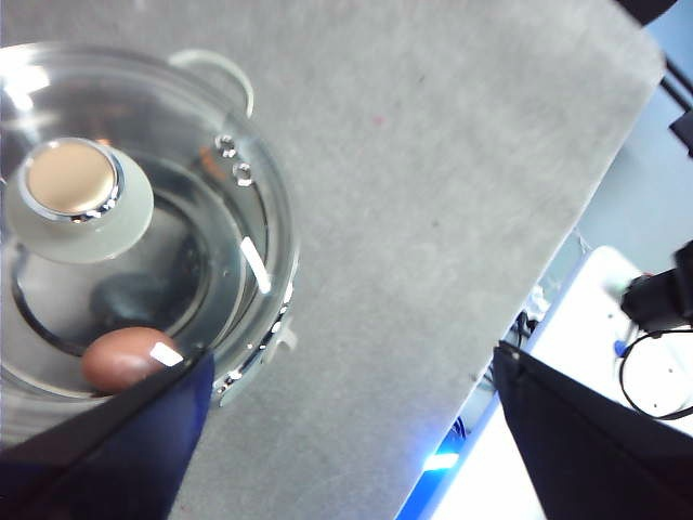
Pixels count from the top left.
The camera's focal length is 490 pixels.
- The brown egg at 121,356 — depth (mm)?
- 326 millimeters
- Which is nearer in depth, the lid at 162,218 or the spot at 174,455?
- the spot at 174,455
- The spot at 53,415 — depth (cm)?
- 26.2 centimeters
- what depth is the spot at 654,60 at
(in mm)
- 727 millimeters
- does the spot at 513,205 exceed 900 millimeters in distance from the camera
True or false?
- false
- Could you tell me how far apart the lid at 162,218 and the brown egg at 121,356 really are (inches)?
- 5.4 inches
